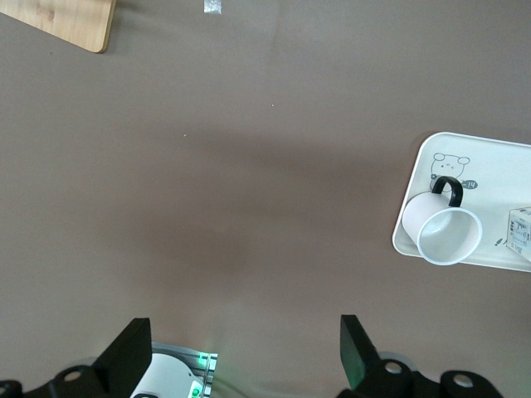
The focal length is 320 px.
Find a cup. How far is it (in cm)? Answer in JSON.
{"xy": [445, 231], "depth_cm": 54.1}
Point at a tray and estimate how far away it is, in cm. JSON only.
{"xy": [491, 167], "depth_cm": 51.5}
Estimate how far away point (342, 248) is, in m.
0.575
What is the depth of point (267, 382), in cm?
70.0
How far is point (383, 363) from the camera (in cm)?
10.8
